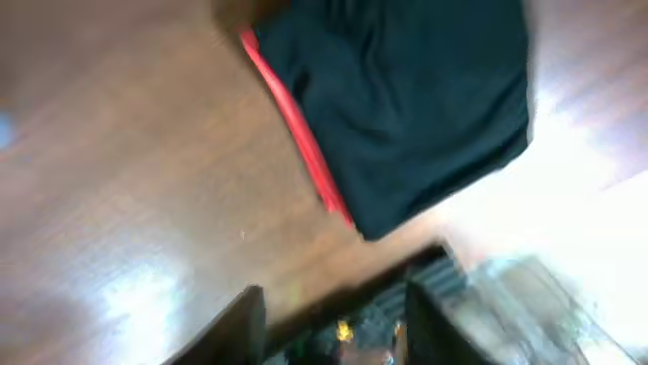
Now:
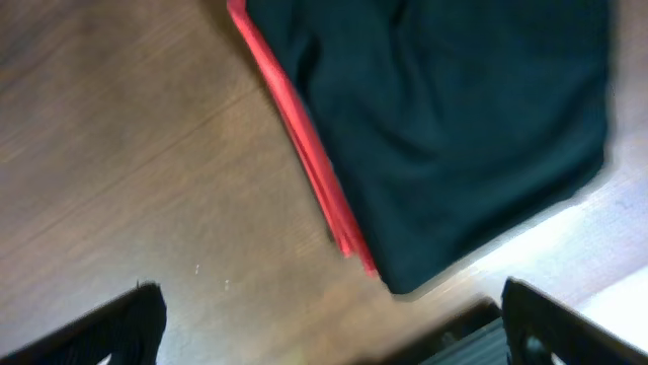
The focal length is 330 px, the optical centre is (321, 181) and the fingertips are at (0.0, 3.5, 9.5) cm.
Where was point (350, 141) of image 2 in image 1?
[334, 136]
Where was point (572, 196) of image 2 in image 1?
[500, 167]
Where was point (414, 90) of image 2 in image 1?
[379, 98]
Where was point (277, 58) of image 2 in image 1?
[281, 79]
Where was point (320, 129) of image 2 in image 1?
[311, 126]
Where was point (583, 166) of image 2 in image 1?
[509, 145]
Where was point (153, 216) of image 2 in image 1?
[186, 186]
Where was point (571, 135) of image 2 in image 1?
[500, 122]
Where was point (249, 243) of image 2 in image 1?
[258, 204]
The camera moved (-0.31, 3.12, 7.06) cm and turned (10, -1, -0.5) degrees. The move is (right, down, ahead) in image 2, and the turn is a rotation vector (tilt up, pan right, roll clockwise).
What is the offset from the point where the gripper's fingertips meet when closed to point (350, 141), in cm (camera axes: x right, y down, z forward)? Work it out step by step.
In image 1: (334, 136)
Lens distortion: small
Corrected for the turn = (334, 136) rotated by (-10, 1, 0.5) degrees = (340, 194)
Parallax in y = 194 − 141 = 53 px
Pixels from centre = 194 − 181 = 13 px
Depth = (focal length × move down − pixels from centre × move ahead) / parallax = (330 × 3.12 − 13 × 7.06) / 53 = (1029.6 − 91.78) / 53 = 937.82 / 53 = 17.7 cm
Right of the camera = (x − centre x) × depth / focal length = (350 − 321) × 17.7 / 330 = 1.6 cm
Down from the camera = (y − centre y) × depth / focal length = (141 − 181) × 17.7 / 330 = -2.1 cm
Offset = (right, down, depth) − fingertips = (1.6, -2.1, 17.7) − (0.0, 3.5, 9.5) = (1.6, -5.6, 8.2) cm
Between the fingers? no
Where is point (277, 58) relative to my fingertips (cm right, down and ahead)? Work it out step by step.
In image 1: (281, 79)
Lens distortion: small
Corrected for the turn = (281, 79) rotated by (-10, 1, 0.5) degrees = (289, 139)
Parallax in y = 139 − 58 = 81 px
Pixels from centre = 139 − 181 = -42 px
Depth = (focal length × move down − pixels from centre × move ahead) / parallax = (330 × 3.12 − (-42) × 7.06) / 81 = (1029.6 − (-296.52)) / 81 = 1326.12 / 81 = 16.4 cm
Right of the camera = (x − centre x) × depth / focal length = (277 − 321) × 16.4 / 330 = -2.2 cm
Down from the camera = (y − centre y) × depth / focal length = (58 − 181) × 16.4 / 330 = -6.1 cm
Offset = (right, down, depth) − fingertips = (-2.2, -6.1, 16.4) − (0.0, 3.5, 9.5) = (-2.2, -9.6, 6.9) cm
Between the fingers? no
